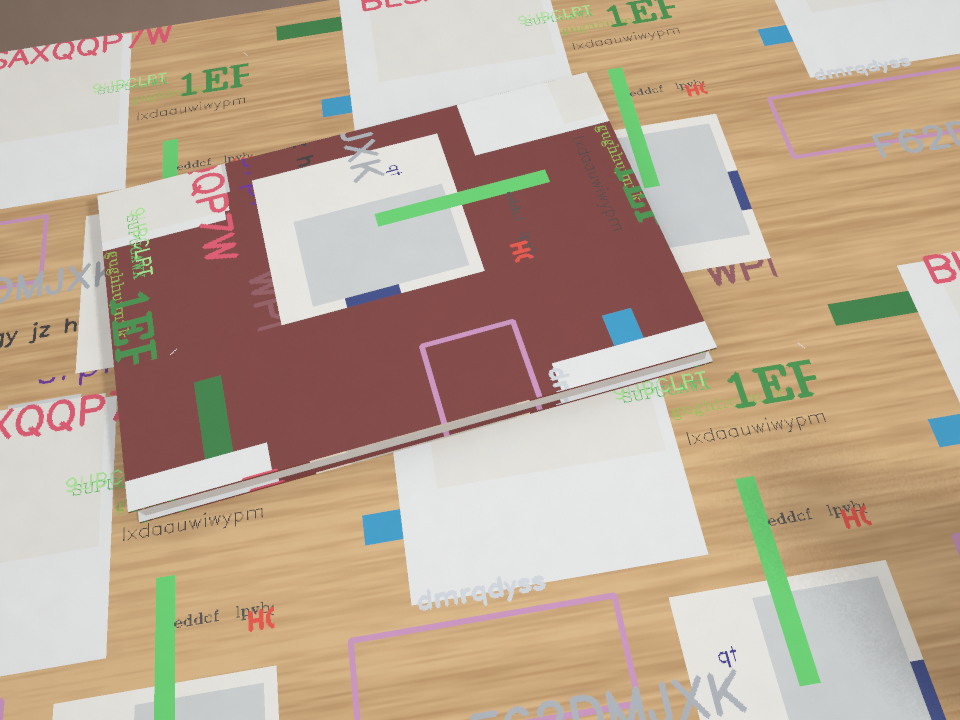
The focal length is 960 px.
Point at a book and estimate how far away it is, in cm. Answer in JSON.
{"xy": [383, 294], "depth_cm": 30.1}
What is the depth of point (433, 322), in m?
0.295
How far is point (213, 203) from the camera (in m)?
0.324
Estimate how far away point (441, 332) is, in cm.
29.3
